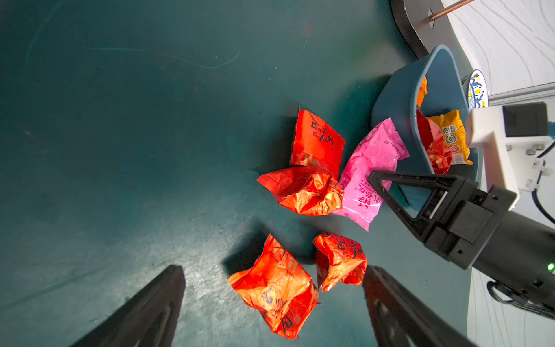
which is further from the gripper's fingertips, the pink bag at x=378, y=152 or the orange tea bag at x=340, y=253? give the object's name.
pink bag
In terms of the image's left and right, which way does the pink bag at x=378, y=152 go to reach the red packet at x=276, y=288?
left
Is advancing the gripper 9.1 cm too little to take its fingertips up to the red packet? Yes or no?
No.
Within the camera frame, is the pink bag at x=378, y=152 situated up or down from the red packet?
up
